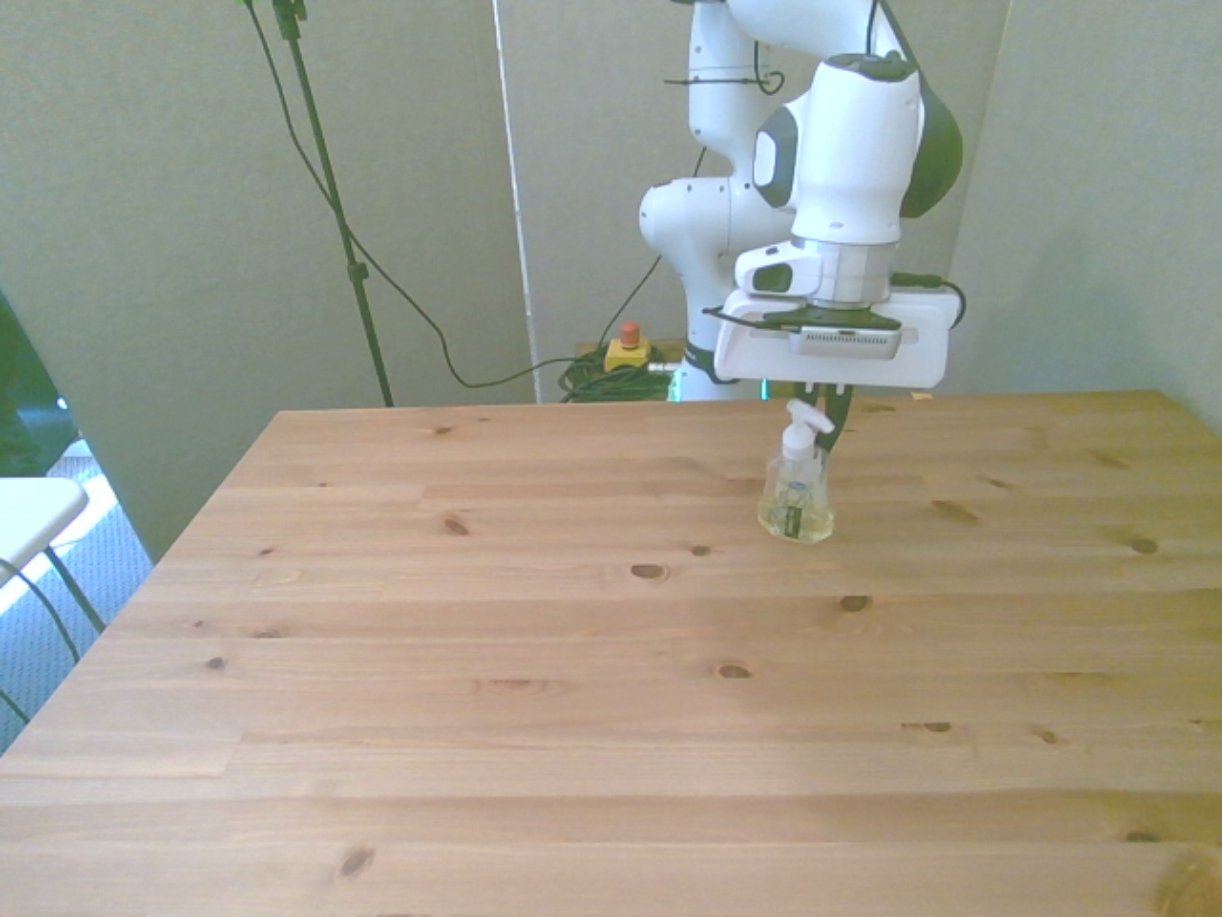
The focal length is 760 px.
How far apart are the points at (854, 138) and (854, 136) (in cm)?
0.1
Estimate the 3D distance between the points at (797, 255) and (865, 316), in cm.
7.9
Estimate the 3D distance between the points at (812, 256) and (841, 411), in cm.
14.9
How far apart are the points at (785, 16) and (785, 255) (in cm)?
28.5
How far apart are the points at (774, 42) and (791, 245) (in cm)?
28.8
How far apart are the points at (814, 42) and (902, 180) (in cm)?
26.7
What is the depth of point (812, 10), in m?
0.72
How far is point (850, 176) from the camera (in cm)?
56.4
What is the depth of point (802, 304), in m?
0.63
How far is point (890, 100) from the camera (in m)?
0.54
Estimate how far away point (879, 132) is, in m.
0.55
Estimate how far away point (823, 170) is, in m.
0.57
